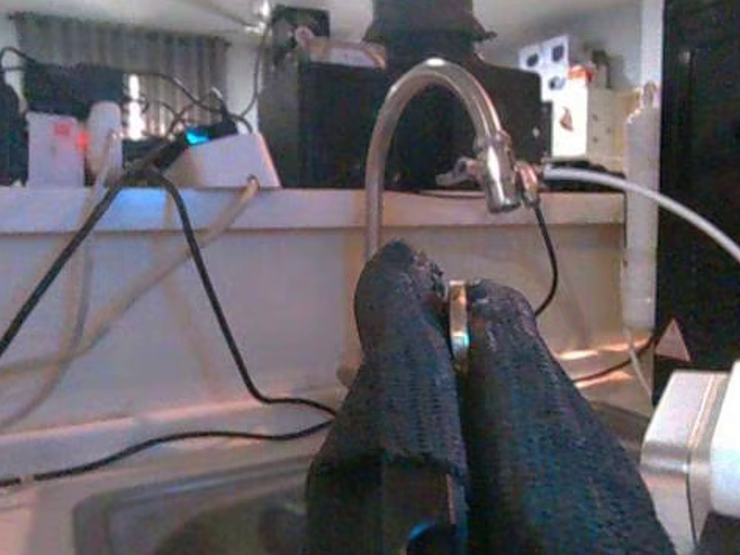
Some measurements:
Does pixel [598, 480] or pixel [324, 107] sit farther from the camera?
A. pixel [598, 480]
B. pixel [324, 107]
B. pixel [324, 107]
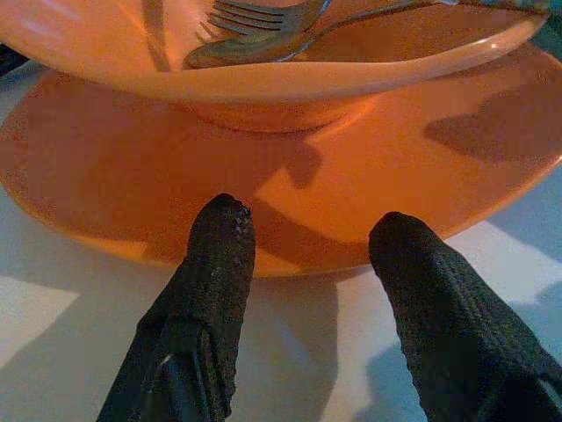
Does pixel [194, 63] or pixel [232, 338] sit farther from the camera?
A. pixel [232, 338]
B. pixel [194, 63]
B. pixel [194, 63]
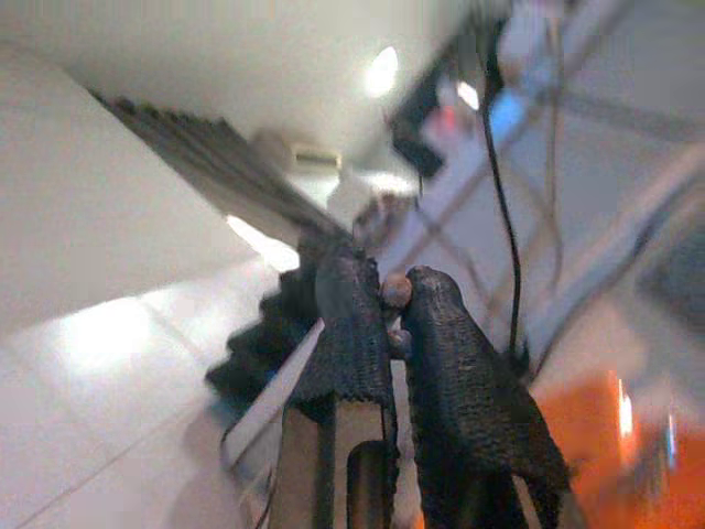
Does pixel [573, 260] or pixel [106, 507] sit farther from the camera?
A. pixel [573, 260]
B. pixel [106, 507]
B. pixel [106, 507]
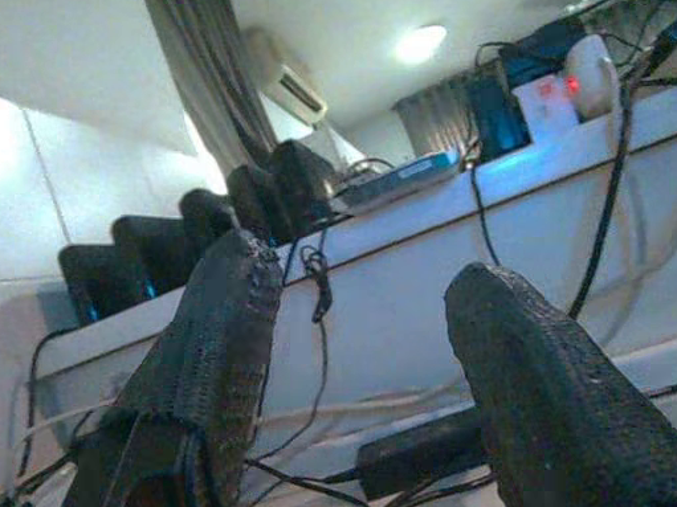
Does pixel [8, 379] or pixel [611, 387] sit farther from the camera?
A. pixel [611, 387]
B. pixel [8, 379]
B. pixel [8, 379]
